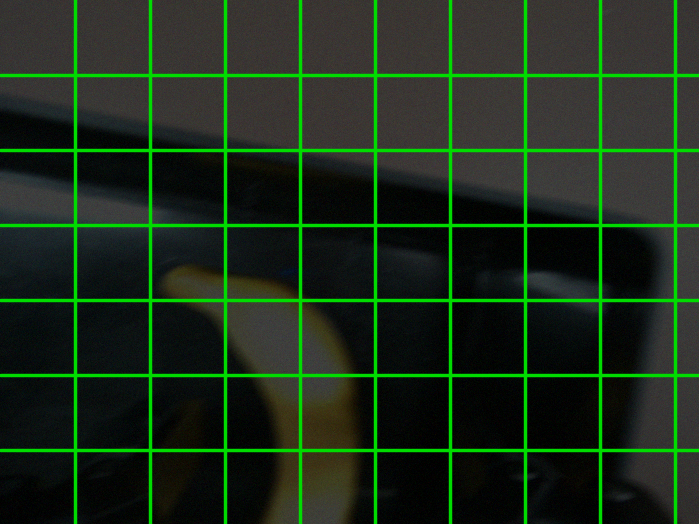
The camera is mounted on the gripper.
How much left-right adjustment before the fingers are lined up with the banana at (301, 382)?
Left by 0.3 inches
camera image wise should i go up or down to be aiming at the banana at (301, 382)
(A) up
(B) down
(A)
